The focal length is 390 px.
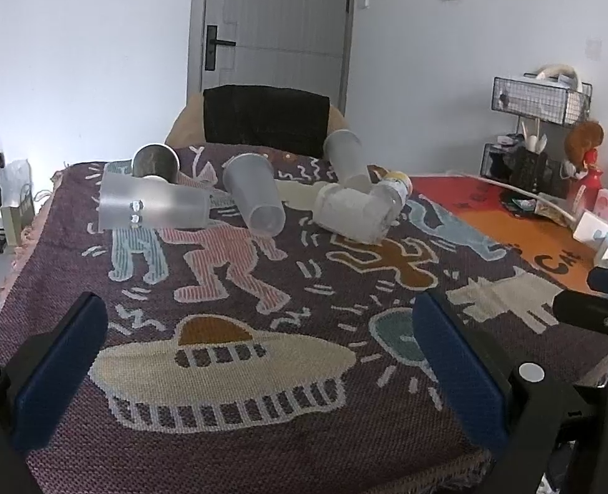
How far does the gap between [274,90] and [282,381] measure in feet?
2.61

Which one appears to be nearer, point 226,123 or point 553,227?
point 553,227

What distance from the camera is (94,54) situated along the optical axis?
150.6 centimetres

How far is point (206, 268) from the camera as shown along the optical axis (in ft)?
1.46

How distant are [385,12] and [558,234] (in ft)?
4.68

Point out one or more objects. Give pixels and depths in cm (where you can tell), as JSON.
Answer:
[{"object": "yellow-capped bottle", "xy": [393, 189]}, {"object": "patterned blanket", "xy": [234, 442], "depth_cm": 24.8}]

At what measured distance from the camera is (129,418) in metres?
0.25

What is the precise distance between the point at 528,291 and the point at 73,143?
2.01 meters

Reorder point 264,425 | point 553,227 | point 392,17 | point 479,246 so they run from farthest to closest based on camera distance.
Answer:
point 392,17
point 553,227
point 479,246
point 264,425

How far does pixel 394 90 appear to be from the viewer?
5.357ft

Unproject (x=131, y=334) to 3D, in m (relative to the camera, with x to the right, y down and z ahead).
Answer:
(-0.158, 0.086, 0.328)

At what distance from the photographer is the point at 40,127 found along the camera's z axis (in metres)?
1.57

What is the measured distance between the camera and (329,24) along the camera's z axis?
1848mm

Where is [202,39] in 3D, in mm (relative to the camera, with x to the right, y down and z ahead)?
(-491, -1023, 1658)

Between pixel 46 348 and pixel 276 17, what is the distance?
6.746 ft

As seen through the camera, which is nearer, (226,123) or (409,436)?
(409,436)

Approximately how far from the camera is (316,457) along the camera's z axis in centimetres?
24.6

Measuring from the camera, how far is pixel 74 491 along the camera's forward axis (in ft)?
0.59
